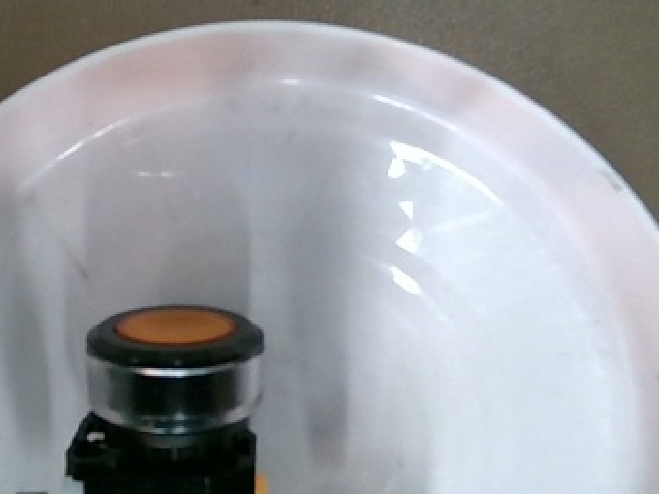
The camera sees the orange switch at pixel column 171, row 462 at a depth of 14.1 cm.
The spot at column 547, row 188 has a depth from the camera of 15.5 cm.
In this image, the depth of the spot at column 336, row 345 is roughly 16.4 cm.
